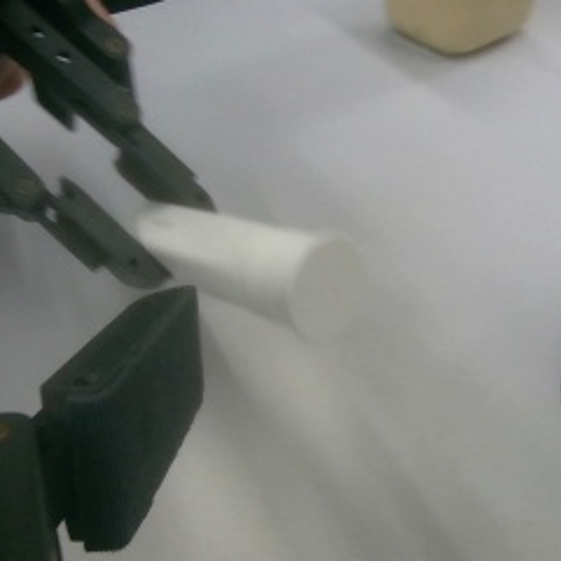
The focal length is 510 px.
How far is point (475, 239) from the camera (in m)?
0.230
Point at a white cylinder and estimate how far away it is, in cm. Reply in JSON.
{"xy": [281, 272], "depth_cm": 12.4}
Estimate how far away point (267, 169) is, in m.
0.269
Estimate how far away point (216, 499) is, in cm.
16.4
